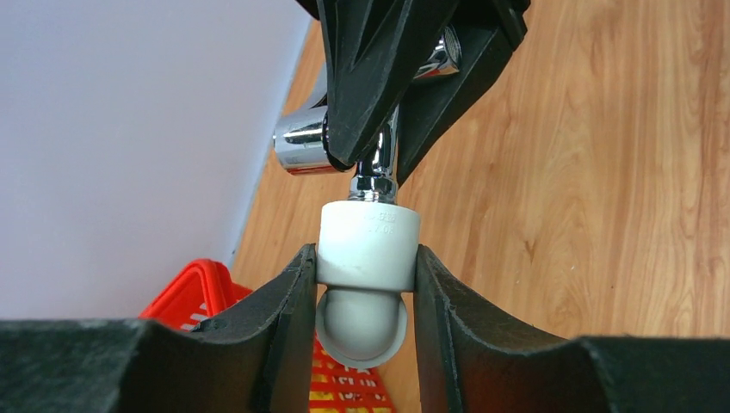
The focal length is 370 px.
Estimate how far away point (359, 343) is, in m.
0.12
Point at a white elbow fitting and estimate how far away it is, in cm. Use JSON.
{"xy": [368, 231], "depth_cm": 12.8}
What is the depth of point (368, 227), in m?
0.13
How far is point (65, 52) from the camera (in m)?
0.50
